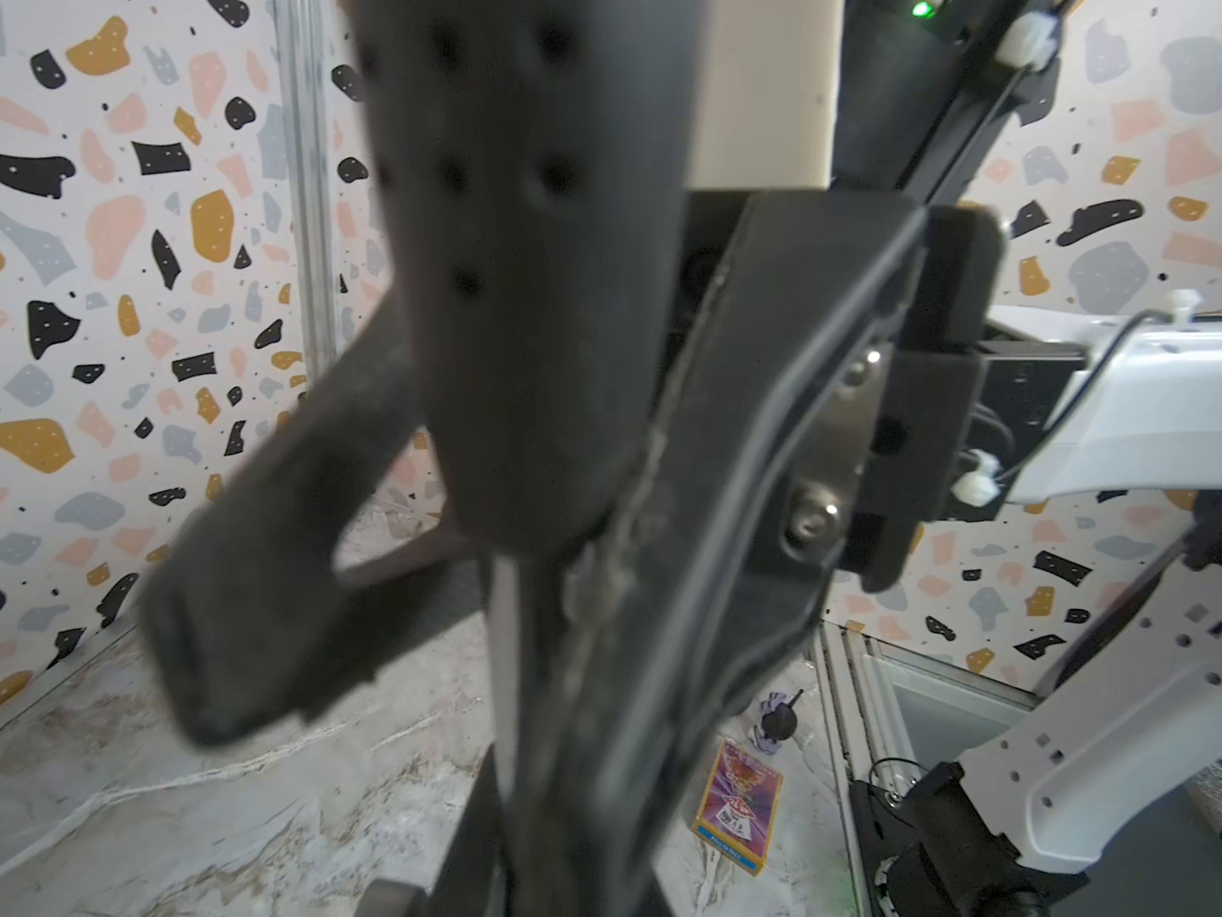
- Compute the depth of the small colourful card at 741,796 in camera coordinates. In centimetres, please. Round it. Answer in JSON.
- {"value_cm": 47}
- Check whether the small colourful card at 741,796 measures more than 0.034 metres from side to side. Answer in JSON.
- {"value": true}
